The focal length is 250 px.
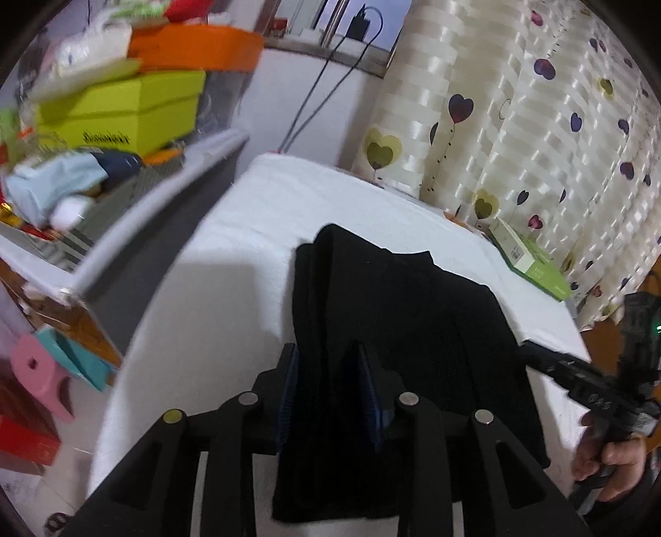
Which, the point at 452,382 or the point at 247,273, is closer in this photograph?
the point at 452,382

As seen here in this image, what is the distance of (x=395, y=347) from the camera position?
15.4cm

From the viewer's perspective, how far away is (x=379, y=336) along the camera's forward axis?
0.500 feet

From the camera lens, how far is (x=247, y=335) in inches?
5.92

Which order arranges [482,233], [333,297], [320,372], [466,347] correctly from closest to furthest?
[320,372] → [333,297] → [466,347] → [482,233]

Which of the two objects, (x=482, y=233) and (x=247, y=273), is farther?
(x=482, y=233)

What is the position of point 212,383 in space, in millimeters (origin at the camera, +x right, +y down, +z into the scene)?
(-63, 54, 122)

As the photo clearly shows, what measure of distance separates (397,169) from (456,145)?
0.14 m

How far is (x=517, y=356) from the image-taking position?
174 mm

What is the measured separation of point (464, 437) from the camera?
2.41 inches

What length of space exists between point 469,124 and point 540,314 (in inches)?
14.44

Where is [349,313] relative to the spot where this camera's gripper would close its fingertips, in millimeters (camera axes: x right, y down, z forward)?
(13, -18, 13)

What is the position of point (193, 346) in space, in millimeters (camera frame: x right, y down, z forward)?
(-78, 37, 132)

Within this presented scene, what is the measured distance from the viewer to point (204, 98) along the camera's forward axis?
11.38 inches

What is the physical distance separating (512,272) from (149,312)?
0.54 m

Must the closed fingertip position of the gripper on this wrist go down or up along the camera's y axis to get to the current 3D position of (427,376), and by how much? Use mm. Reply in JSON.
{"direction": "down", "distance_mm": 24}

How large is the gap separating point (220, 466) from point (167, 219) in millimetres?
343

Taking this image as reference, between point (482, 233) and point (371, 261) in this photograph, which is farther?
point (482, 233)

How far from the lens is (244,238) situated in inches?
8.14

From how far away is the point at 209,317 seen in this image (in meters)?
0.15

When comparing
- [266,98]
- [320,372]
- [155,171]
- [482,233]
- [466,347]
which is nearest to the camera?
[320,372]

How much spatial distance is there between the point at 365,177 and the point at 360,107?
0.16 m

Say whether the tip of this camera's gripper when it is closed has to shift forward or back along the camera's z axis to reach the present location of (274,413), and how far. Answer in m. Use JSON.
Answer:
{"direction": "back", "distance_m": 0.058}

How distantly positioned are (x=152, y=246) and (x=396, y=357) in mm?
316

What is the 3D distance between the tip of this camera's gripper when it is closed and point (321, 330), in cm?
1.4

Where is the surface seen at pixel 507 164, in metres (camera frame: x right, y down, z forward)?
(0.414, -0.273, 0.422)

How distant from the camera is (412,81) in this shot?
0.28m
